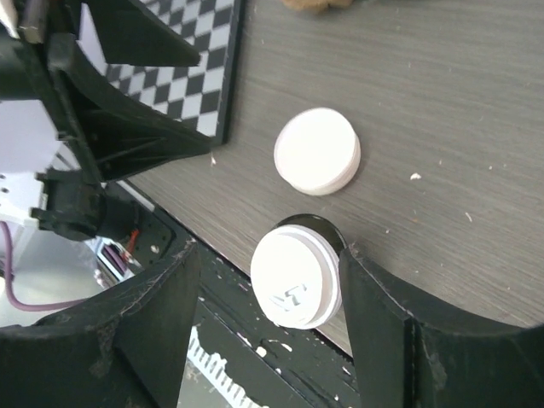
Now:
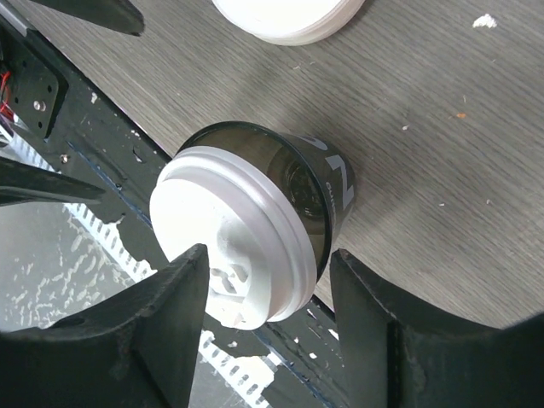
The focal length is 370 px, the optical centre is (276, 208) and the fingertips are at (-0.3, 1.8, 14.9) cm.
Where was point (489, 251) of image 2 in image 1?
[451, 295]
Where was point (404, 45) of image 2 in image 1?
[379, 190]
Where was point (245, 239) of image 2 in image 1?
[312, 265]
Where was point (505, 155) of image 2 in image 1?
[443, 237]
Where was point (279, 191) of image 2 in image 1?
[328, 244]
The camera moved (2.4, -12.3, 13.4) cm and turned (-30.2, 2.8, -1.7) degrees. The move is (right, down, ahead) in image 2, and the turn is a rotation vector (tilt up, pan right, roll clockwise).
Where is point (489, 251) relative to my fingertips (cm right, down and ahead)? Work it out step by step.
Same point in image 1: (451, 295)
Lens distortion: small
Corrected for the turn = (451, 295) rotated by (30.2, -2.8, 1.7) degrees = (432, 100)
Disparity in y = 100 − 251 = -151 px
Pixels from centre = 100 − 208 = -108 px
Depth = (focal length × move down − pixels from centre × move ahead) / disparity = (370 × (-12.3) − (-108) × 13.4) / (-151) = (-4551 − (-1447.2)) / (-151) = -3103.8 / (-151) = 20.6 cm
Right of the camera = (x − centre x) × depth / focal length = (489 − 276) × 20.6 / 370 = 11.9 cm
Down from the camera = (y − centre y) × depth / focal length = (251 − 208) × 20.6 / 370 = 2.4 cm
From the fingertips = (right, down, depth) − fingertips = (11.9, 2.4, 20.6) − (-0.3, 1.8, 14.9) = (12.2, 0.6, 5.7) cm
Between the fingers? no
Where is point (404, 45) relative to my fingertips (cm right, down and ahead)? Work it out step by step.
Same point in image 1: (379, 190)
Lens distortion: small
Corrected for the turn = (379, 190) rotated by (30.2, -2.8, 1.7) degrees = (380, -26)
Disparity in y = -26 − 45 = -71 px
Pixels from centre = -26 − 208 = -234 px
Depth = (focal length × move down − pixels from centre × move ahead) / disparity = (370 × (-12.3) − (-234) × 13.4) / (-71) = (-4551 − (-3135.6)) / (-71) = -1415.4 / (-71) = 19.9 cm
Right of the camera = (x − centre x) × depth / focal length = (404 − 276) × 19.9 / 370 = 6.9 cm
Down from the camera = (y − centre y) × depth / focal length = (45 − 208) × 19.9 / 370 = -8.8 cm
From the fingertips = (right, down, depth) − fingertips = (6.9, -8.8, 19.9) − (-0.3, 1.8, 14.9) = (7.2, -10.6, 5.0) cm
Between the fingers? no
